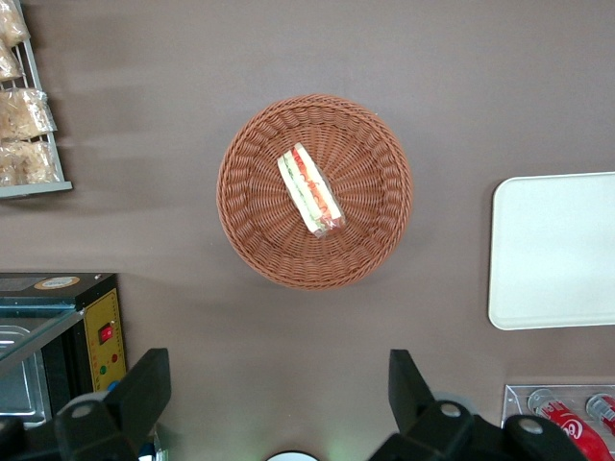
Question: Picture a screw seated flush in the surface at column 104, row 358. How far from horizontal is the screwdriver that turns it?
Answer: 1 deg

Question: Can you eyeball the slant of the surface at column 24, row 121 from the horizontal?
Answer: 11 deg

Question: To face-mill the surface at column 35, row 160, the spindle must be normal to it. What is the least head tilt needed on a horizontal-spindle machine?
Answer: 81 deg

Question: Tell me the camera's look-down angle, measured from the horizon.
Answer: 79 deg

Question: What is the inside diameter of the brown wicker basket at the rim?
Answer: 27 centimeters

